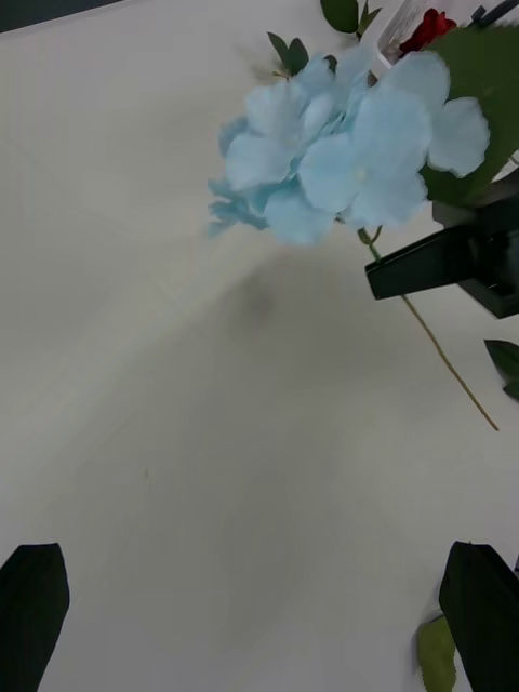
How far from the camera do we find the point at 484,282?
24.5 centimetres

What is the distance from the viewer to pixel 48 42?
39.0 centimetres

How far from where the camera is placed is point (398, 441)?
0.430 meters

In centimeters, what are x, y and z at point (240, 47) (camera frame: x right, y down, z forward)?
(-2.0, -36.1, 50.5)

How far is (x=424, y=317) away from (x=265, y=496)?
292 millimetres

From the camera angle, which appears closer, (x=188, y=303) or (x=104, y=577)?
(x=104, y=577)

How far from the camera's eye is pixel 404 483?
16.47 inches

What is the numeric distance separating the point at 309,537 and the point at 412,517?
0.119 m

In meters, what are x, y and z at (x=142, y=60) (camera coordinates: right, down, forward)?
(-0.119, -0.296, 0.433)

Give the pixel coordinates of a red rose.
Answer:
(431, 29)

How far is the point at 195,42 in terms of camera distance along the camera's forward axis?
0.473 meters

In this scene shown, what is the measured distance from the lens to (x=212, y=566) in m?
0.318

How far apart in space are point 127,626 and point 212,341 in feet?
0.720

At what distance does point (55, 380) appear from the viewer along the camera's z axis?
309 millimetres

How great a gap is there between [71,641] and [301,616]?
0.170 metres

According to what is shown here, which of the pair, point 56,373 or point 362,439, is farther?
point 362,439

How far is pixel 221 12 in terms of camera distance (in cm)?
50.8
